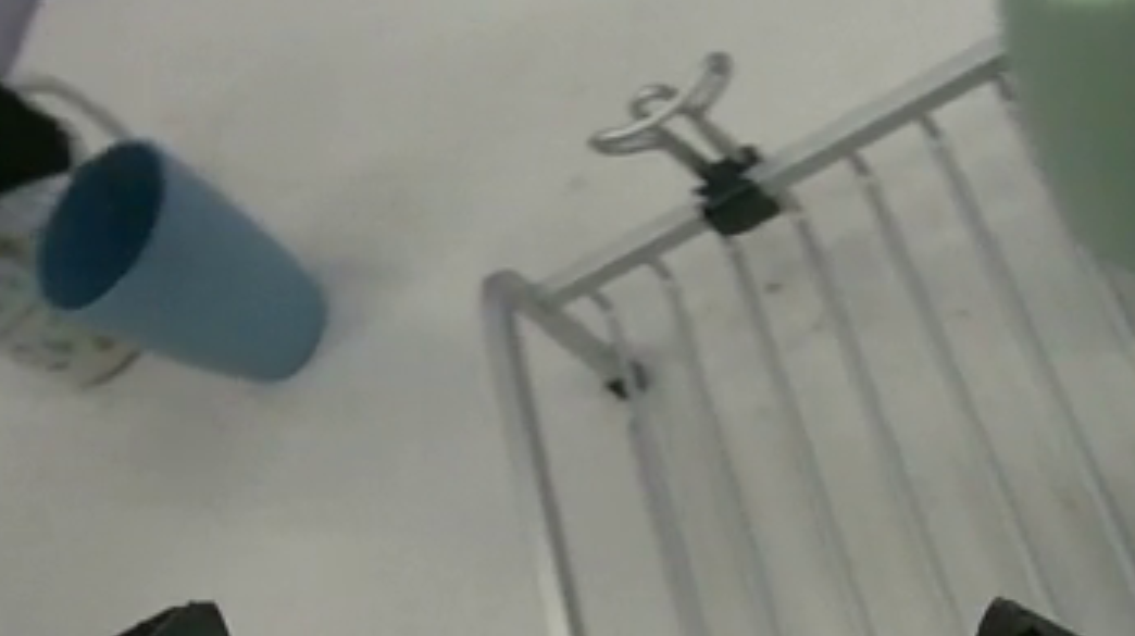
To bring the light blue cup over to the dish rack at 862,432, does the robot need to move it down or up in the image?
Down
Taking the light blue cup as reference, does the dish rack at 862,432 lie to the right or left of it in the picture?
Right
Is the light blue cup more than 10 cm in width?
No
